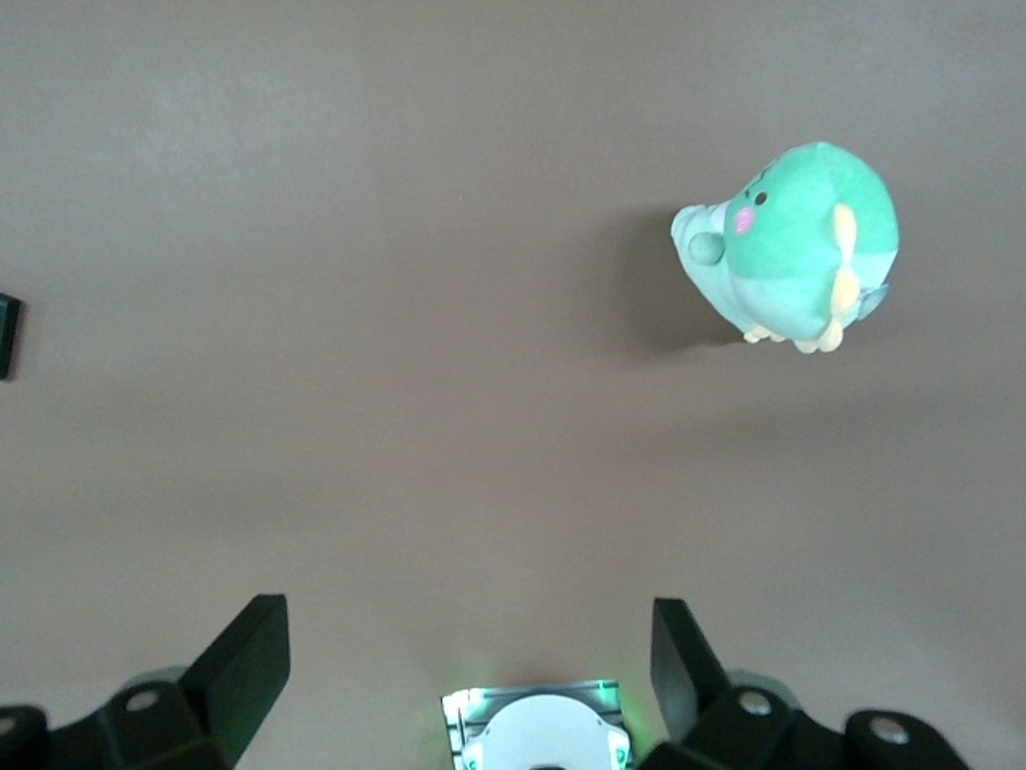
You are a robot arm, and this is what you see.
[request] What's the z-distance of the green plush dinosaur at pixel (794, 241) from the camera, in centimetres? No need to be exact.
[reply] Approx. 39 centimetres.
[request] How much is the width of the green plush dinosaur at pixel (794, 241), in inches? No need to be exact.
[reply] Approx. 6 inches.
